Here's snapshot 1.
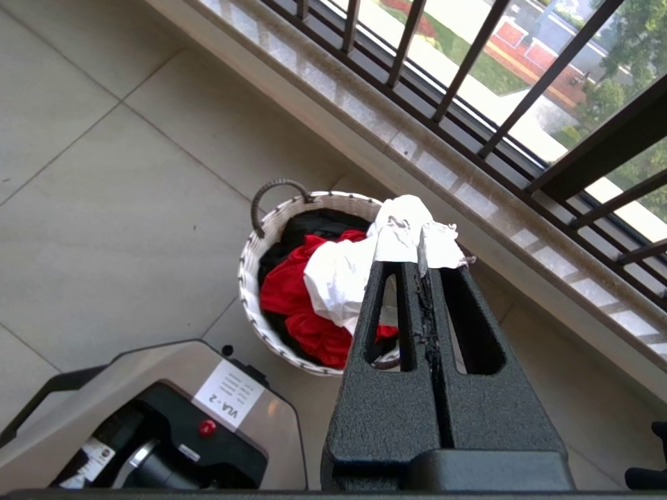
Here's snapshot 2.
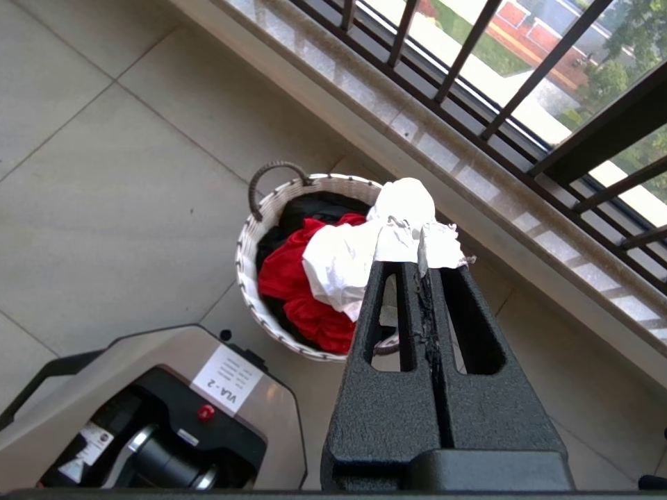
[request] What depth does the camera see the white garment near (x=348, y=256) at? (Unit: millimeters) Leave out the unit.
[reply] 635
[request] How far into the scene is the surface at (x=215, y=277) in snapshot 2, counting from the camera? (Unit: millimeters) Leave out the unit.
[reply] 970
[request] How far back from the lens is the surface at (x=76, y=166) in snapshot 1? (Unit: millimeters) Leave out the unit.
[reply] 1036
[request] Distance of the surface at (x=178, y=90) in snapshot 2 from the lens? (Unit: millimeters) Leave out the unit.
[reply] 1040
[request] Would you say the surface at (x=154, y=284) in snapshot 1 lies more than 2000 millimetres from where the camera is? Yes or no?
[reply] no
